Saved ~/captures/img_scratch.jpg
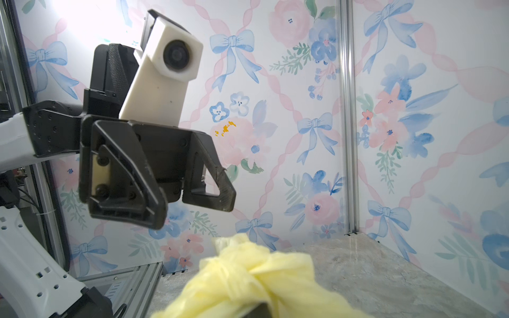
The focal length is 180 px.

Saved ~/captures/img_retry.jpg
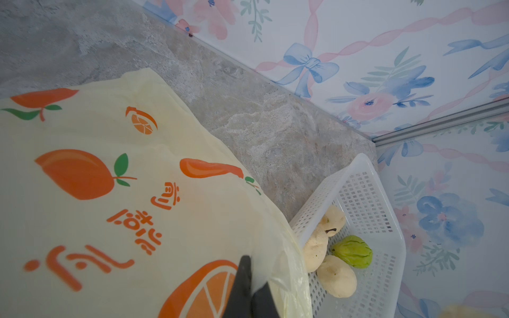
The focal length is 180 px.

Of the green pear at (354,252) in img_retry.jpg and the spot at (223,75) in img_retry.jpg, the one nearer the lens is the spot at (223,75) in img_retry.jpg.
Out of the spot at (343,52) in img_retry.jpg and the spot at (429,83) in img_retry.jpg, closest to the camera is the spot at (343,52) in img_retry.jpg.
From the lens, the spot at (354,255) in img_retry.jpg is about 0.41 m away.
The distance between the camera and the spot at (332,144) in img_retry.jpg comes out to 0.52 m.
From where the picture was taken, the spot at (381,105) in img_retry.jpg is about 0.52 m away.
